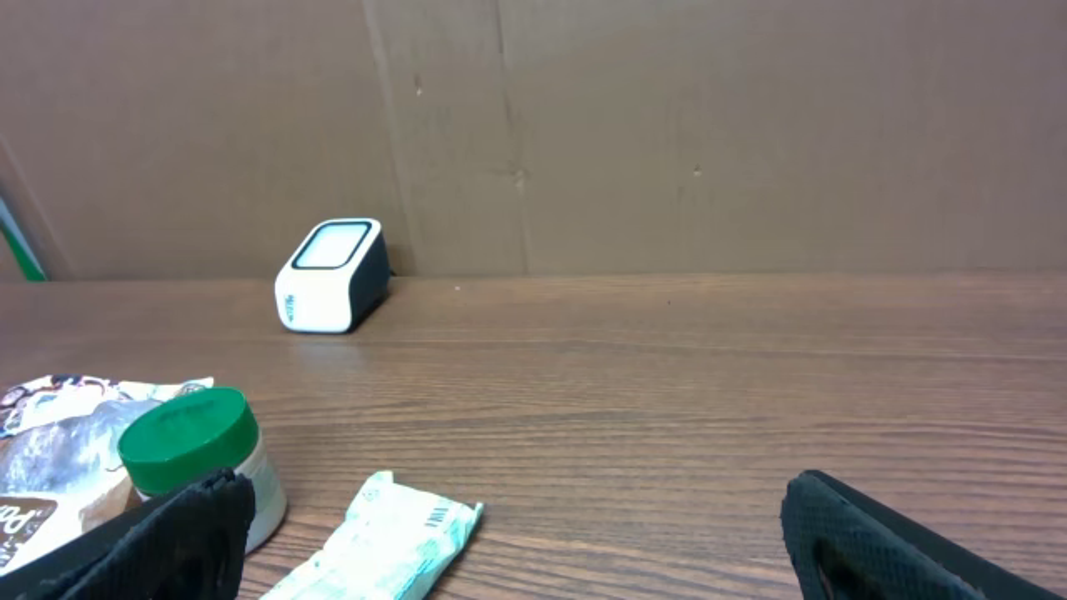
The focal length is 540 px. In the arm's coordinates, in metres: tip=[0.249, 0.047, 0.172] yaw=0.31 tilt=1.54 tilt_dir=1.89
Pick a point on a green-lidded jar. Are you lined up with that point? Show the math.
Green-lidded jar: at (194, 435)
Spot straight below the gripper: below the picture
Offset right in the picture ~ -0.197 m
Offset up in the picture ~ 0.159 m
Picture right, in the arm's axes = (cos(yaw), sin(yaw)) = (cos(0.31), sin(0.31)) = (0.952, 0.305)
Picture up, in the arm's axes = (-sin(yaw), cos(yaw)) = (-0.305, 0.952)
Move = offset right * picture right + offset up * picture up = -0.197 * (0.952, 0.305) + 0.159 * (-0.305, 0.952) = (-0.236, 0.091) m
Target = tip + move = (0.249, 0.047) + (-0.236, 0.091) = (0.013, 0.138) m
Distance to move = sqrt((-0.236)**2 + 0.091**2) = 0.253 m
Lined up (within 0.02 m)? 0.253 >= 0.02, so no
